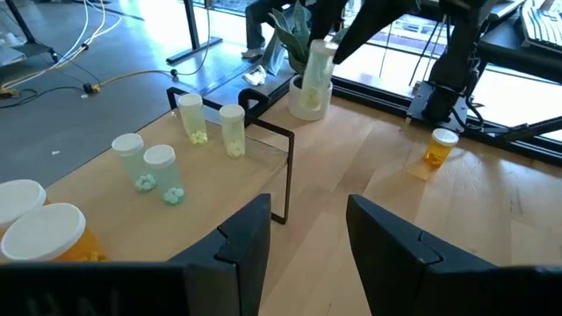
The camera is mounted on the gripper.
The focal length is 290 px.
<question>How far would my fingertips travel in a straight line to get to the white cap at (46, 232) (cm)? Roughly is fine. Return JSON.</question>
<answer>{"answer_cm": 19}</answer>
<question>tool tip to the white-capped medicine bottle at (127, 145), distance please
In cm, please. Roughly is fine. Return JSON.</question>
<answer>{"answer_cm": 23}</answer>
